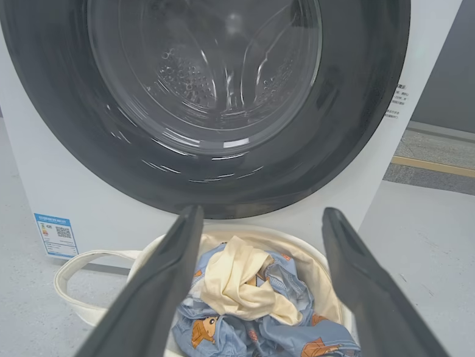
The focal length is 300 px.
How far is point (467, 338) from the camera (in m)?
0.652
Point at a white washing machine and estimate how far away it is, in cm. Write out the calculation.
Location: (204, 86)
Opposite edges: (3, 114), (411, 114)
Apparent span = 411 - 3 = 408 px
Real span: about 60.0 cm
Distance from the camera = focal length * real span / apparent span = 300 * 60.0 / 408 = 44.1 cm
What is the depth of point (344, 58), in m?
0.362
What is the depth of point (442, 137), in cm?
135.7
